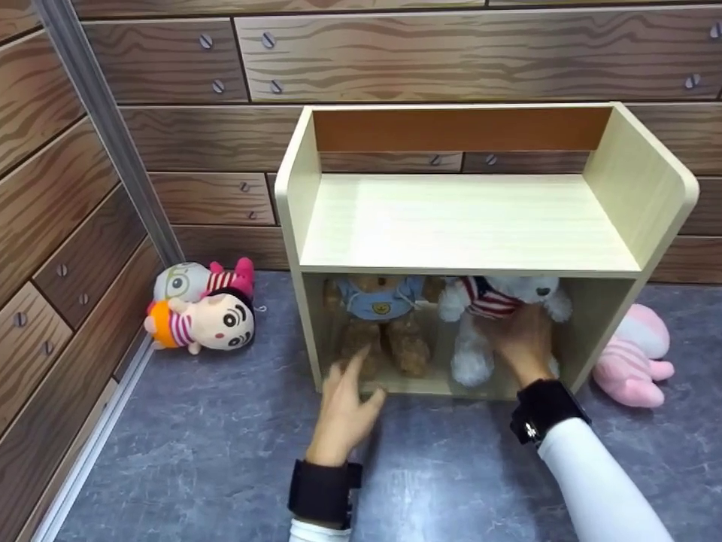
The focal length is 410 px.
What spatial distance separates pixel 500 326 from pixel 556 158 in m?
0.30

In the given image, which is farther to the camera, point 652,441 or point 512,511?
point 652,441

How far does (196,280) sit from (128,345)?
0.605ft

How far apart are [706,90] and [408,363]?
595mm

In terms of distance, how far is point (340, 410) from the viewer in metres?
0.50

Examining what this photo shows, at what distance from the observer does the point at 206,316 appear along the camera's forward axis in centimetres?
68.8

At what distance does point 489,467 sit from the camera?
0.59 metres

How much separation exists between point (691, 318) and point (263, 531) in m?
0.82

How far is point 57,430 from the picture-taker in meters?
0.63

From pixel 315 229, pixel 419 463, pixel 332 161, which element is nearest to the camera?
pixel 315 229

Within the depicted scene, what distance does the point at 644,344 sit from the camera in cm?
66.4

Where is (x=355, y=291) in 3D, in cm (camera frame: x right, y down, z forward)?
(-0.9, 3.3, 66.0)

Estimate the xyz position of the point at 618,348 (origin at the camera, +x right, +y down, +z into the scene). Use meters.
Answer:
(0.403, 0.122, 0.649)

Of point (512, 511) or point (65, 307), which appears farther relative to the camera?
point (65, 307)

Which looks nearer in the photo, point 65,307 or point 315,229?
point 315,229

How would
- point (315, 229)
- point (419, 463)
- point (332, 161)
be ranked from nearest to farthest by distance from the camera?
point (315, 229), point (419, 463), point (332, 161)

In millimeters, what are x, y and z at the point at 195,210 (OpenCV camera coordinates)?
(-332, -121, 812)

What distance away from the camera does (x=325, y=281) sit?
65.8cm

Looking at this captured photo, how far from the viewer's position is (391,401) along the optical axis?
665 mm

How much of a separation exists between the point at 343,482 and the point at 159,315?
0.42m

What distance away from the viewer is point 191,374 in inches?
28.20

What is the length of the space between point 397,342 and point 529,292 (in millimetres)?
226

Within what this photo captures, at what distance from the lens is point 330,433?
48.0 cm
